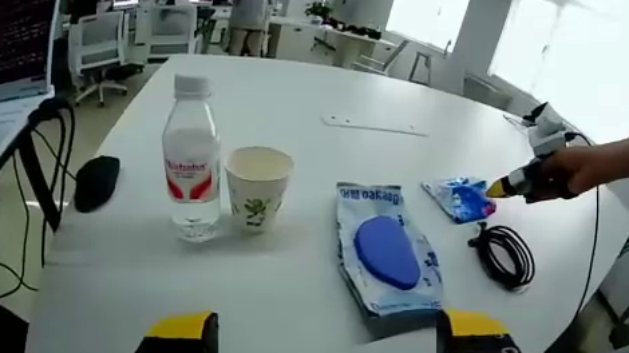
Operator: Horizontally in the photo, is the path from the blue-and-white wipes pack to the black mouse to the right or to the left?
Robot: Left.
Operator: The black mouse is fixed in place; which horizontal direction should the paper cup be shifted to reach it?
Robot: Left.
Operator: Which way along the image's horizontal axis does the paper cup need to go to meet the smaller blue packet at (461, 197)? Reply with left or right.
Robot: Right.
Operator: The smaller blue packet doesn't move, so does the paper cup have to travel farther from the camera or closer to the camera to get to it?
Robot: Farther.
Operator: For grasp planning: is the width of the paper cup less than 34 millimetres?
Robot: No.
Operator: The black mouse is fixed in place. Closer to the camera or farther from it: which way does the smaller blue packet have to go to reach it?
Robot: Closer.
